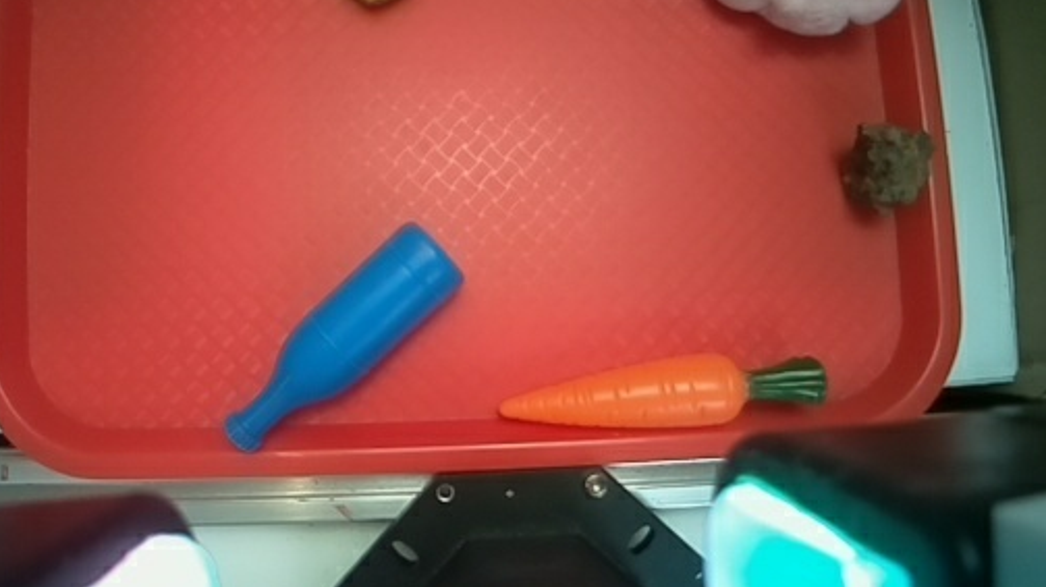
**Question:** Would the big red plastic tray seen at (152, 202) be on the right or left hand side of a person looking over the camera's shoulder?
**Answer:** Left.

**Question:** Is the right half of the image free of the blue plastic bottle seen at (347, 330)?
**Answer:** Yes.

